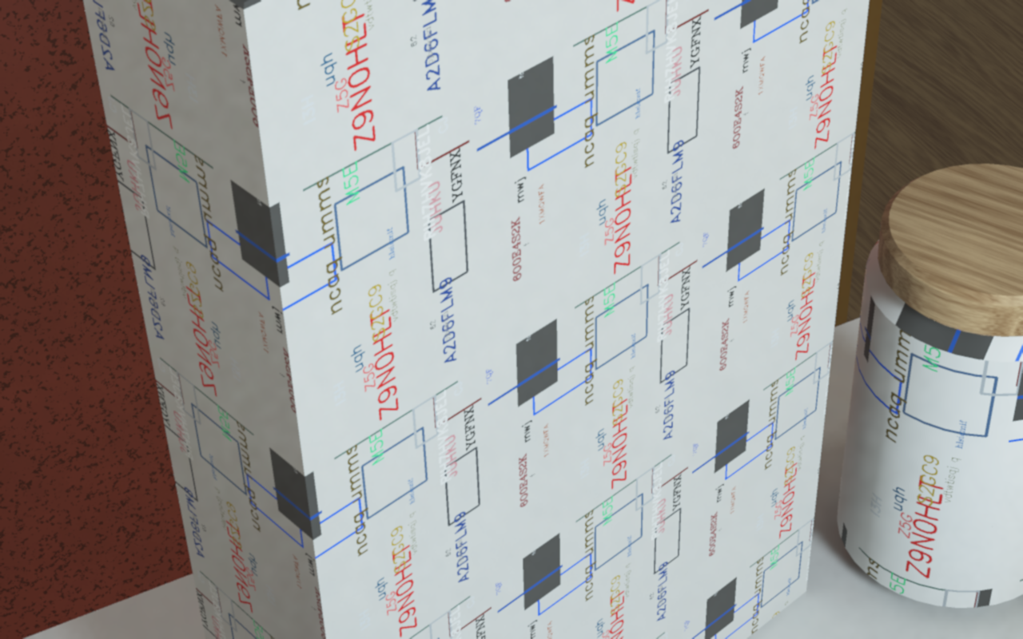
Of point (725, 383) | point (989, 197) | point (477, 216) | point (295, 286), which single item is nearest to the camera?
point (295, 286)

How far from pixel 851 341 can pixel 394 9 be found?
0.39 metres

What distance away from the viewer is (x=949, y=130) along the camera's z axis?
7.914ft

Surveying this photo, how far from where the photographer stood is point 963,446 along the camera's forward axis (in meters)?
0.58

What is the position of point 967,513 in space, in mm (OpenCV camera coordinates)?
(137, 58, 595)

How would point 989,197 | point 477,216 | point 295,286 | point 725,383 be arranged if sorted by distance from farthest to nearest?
point 989,197 → point 725,383 → point 477,216 → point 295,286

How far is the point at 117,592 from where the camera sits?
3.168 feet

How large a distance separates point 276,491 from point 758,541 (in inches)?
7.89

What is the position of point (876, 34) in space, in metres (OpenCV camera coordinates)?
(0.277, -0.217, 1.504)

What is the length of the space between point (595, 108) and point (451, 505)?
0.10m

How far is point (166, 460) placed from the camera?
0.93 m

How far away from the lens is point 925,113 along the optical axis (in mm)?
2440

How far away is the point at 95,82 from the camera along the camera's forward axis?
0.79 meters

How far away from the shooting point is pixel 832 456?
0.68 metres

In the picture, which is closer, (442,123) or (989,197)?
(442,123)

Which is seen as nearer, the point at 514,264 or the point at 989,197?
the point at 514,264

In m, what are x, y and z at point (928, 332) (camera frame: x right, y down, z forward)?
(0.118, 0.004, 0.562)

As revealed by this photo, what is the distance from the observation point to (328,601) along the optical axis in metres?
0.46

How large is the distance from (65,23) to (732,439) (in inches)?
13.94

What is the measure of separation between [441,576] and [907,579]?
0.20m

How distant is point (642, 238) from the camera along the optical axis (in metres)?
0.47

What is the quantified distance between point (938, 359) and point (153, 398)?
446mm

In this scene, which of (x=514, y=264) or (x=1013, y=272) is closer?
(x=514, y=264)
